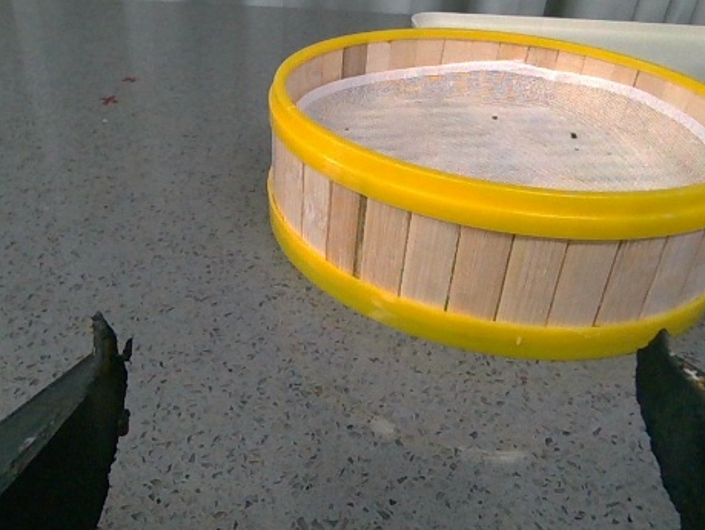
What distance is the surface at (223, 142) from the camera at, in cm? ~37.0 centimetres.
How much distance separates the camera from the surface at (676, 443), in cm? ~9.3 centimetres.
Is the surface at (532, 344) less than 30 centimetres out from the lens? Yes.
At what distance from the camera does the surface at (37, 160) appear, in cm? ~33.4 centimetres.
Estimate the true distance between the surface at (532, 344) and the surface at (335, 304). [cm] ~7.5 centimetres.
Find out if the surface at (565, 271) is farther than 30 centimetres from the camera No.
